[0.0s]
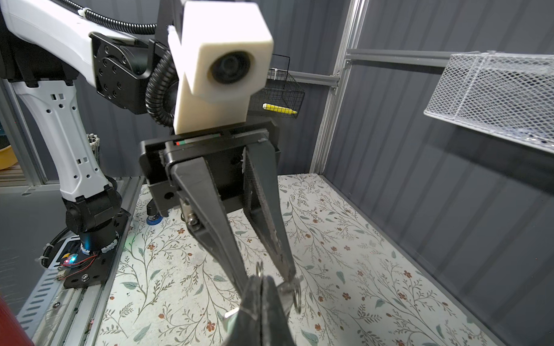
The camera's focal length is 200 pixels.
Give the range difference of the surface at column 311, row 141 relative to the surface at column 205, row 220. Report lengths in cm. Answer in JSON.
{"answer_cm": 81.2}
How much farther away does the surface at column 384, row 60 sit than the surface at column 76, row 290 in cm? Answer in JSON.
{"answer_cm": 27.6}
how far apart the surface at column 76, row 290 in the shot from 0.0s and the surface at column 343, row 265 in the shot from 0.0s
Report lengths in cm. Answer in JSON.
{"answer_cm": 57.4}
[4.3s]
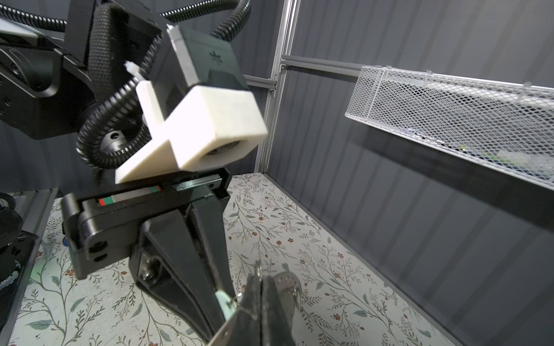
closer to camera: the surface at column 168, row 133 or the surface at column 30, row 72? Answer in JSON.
{"answer": "surface at column 168, row 133"}
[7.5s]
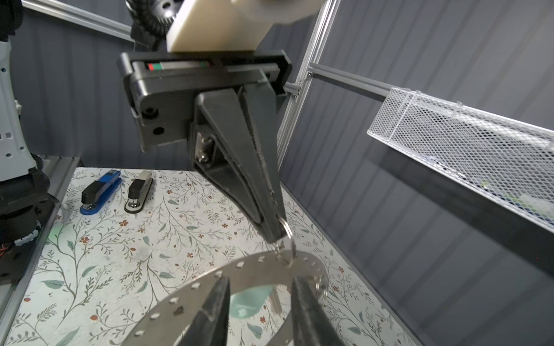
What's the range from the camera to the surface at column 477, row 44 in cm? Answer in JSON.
{"answer_cm": 45.7}
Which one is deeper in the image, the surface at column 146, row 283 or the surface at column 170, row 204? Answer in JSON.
{"answer": "surface at column 170, row 204"}
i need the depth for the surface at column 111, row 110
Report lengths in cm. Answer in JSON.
{"answer_cm": 59.0}
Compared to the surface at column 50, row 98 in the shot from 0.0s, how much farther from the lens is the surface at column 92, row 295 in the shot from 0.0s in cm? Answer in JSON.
{"answer_cm": 6.7}
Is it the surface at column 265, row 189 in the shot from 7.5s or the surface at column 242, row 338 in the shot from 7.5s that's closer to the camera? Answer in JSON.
{"answer": "surface at column 265, row 189 in the shot from 7.5s"}
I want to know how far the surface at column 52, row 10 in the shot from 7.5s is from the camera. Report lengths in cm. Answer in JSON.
{"answer_cm": 43.4}
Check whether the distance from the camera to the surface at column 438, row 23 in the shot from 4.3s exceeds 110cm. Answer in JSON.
{"answer": false}
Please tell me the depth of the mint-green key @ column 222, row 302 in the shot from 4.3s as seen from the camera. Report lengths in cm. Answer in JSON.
{"answer_cm": 11.2}
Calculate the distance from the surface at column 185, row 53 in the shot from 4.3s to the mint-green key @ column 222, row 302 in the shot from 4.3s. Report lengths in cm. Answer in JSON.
{"answer_cm": 11.5}
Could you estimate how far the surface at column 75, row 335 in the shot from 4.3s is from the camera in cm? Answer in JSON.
{"answer_cm": 30.5}
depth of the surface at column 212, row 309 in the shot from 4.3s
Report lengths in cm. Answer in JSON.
{"answer_cm": 10.7}
